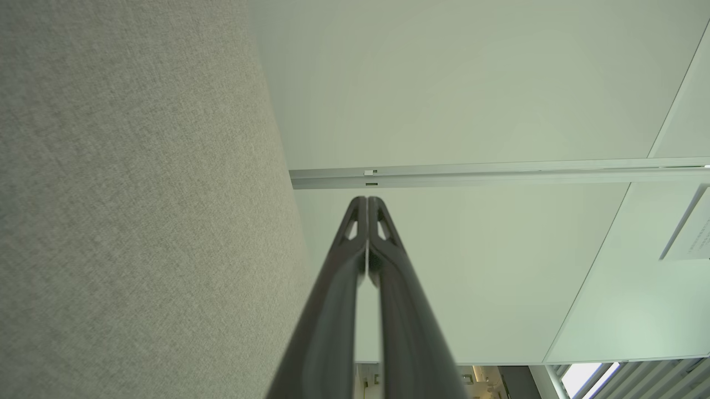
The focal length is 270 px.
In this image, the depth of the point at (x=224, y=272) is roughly 23.9 centimeters.
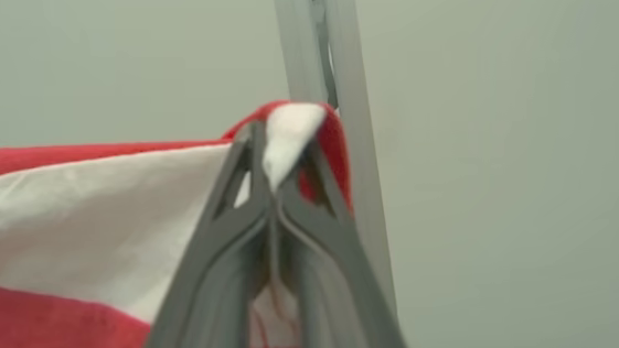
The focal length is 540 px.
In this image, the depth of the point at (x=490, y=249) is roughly 50.0 centimeters.
